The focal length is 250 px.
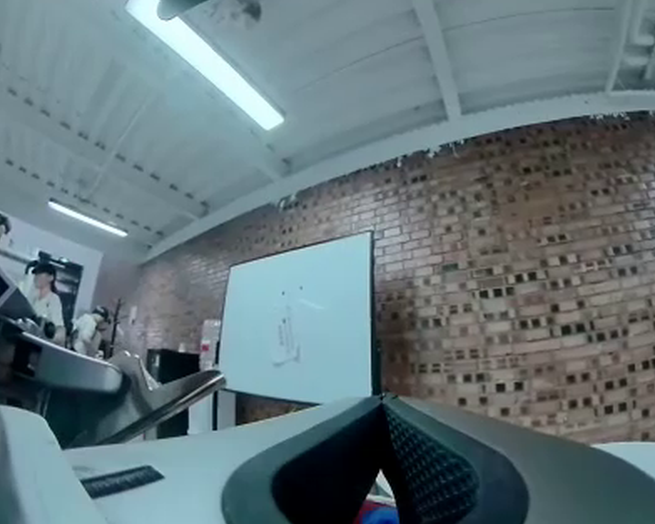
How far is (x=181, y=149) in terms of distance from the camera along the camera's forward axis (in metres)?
2.660

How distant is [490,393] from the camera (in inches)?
41.10

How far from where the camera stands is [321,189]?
7.545ft

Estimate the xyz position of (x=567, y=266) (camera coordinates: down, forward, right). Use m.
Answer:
(0.018, 0.989, 1.294)

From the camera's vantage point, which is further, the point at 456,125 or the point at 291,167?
the point at 291,167

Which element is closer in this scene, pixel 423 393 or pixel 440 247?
pixel 423 393

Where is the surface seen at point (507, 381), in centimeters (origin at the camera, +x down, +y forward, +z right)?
(63.4, 101.3, 90.7)

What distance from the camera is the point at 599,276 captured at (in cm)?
86.7

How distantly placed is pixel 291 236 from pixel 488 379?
1.895 metres

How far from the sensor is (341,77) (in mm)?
1791

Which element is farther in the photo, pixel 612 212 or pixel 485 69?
pixel 485 69

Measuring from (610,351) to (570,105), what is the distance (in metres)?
1.825

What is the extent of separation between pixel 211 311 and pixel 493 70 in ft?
11.459

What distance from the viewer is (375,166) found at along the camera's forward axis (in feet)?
6.670

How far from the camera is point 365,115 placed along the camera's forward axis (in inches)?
83.61

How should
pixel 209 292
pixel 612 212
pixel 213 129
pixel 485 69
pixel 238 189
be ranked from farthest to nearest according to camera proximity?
pixel 238 189
pixel 209 292
pixel 213 129
pixel 485 69
pixel 612 212

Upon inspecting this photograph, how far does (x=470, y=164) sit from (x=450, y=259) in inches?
29.68

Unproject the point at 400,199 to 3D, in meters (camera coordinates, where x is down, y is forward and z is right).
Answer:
(-0.469, 1.771, 0.525)

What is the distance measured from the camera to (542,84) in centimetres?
138.2

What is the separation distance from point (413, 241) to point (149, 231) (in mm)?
4970

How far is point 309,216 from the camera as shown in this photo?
88.76 inches

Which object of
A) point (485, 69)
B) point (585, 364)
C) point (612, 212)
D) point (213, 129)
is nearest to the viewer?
point (585, 364)

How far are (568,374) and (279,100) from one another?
2.858 metres
